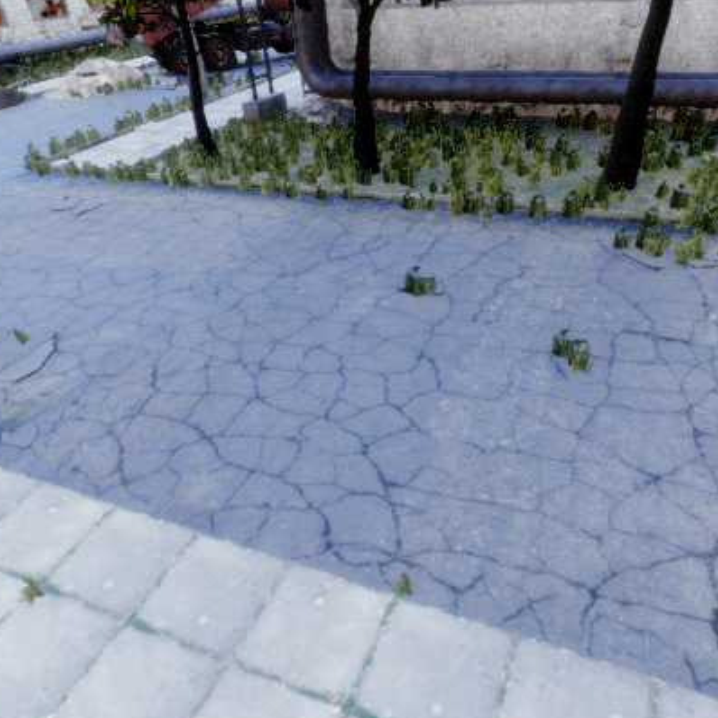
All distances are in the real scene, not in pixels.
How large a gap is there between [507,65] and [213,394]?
1497 centimetres

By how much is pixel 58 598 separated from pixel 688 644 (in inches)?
202

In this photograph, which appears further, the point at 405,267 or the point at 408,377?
the point at 405,267

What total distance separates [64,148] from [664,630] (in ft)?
62.4

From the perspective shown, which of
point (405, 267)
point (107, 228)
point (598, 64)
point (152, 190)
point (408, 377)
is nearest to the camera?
point (408, 377)

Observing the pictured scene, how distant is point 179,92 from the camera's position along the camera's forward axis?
82.0ft

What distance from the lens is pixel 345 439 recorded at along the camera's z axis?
631 cm

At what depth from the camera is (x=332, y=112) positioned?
1877cm

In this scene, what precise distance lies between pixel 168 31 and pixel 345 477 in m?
26.9

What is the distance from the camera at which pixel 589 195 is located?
11.2 meters

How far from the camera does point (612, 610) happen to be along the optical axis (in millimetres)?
4321

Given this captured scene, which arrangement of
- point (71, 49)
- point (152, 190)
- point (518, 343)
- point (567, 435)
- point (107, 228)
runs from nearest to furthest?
point (567, 435) < point (518, 343) < point (107, 228) < point (152, 190) < point (71, 49)

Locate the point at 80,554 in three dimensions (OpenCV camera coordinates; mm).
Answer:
(-2567, 1823, 5225)

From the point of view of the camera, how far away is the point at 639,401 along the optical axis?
6.49 meters

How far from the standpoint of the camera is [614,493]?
17.6 feet

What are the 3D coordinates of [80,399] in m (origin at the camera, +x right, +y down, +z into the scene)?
(-3.48, 0.55, 7.33)

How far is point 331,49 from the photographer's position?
1958 centimetres

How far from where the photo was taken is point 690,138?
14740 mm

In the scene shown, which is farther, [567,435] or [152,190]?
[152,190]

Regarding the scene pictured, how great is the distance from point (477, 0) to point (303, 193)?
8.58m

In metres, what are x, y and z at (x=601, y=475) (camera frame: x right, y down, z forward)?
(2.41, 1.17, 5.56)

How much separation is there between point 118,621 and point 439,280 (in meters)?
6.72

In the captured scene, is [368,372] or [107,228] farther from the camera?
[107,228]
